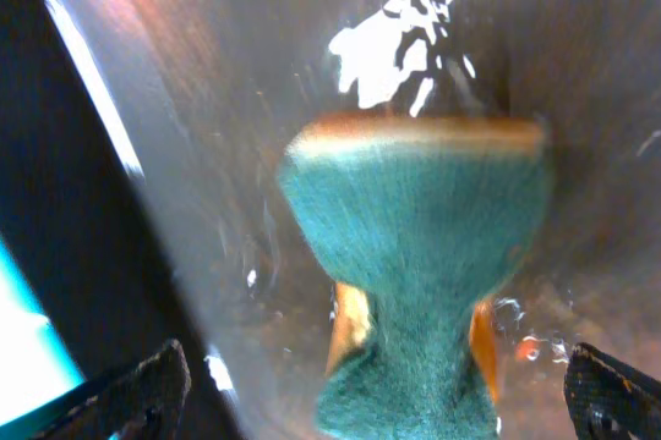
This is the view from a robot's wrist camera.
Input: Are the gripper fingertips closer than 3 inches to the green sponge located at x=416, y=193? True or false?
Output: True.
